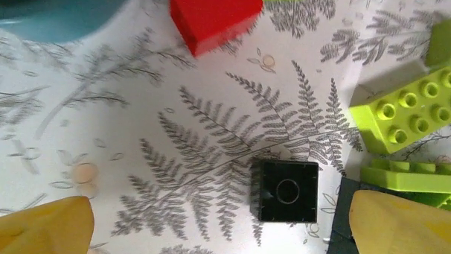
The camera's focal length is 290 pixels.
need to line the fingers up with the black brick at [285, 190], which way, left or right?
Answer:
right
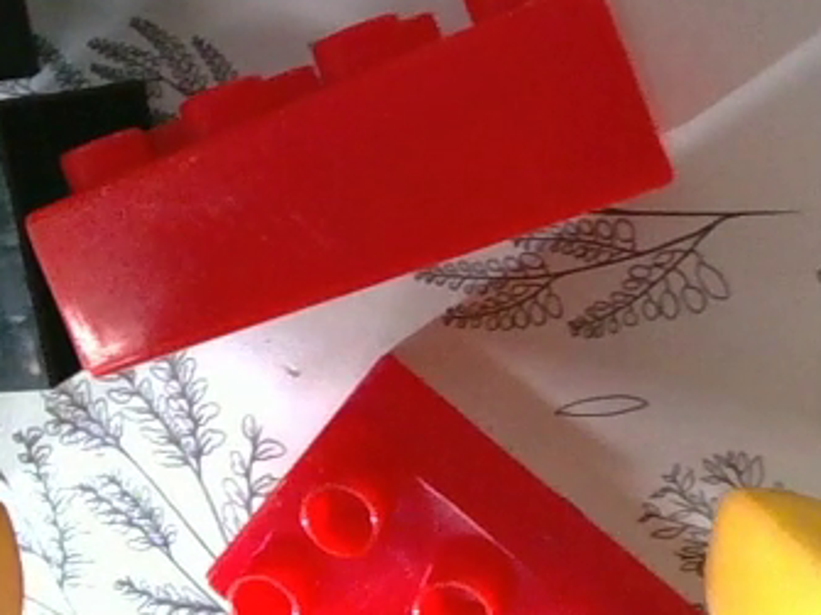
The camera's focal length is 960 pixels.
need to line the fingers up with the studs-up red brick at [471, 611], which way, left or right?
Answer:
right
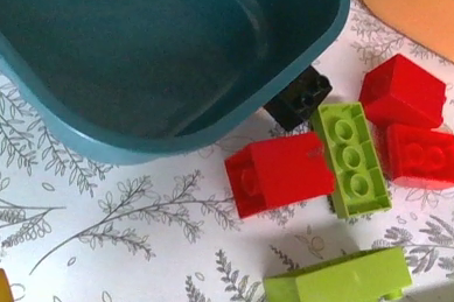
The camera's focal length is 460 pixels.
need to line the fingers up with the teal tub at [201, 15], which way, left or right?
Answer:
left
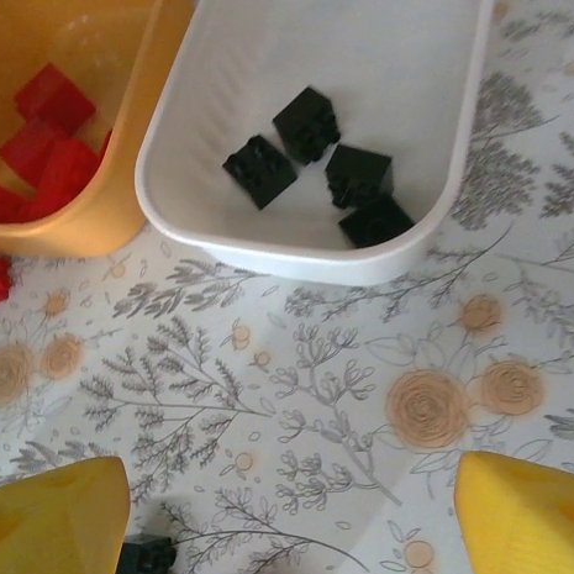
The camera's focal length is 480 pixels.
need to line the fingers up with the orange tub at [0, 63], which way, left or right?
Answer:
left
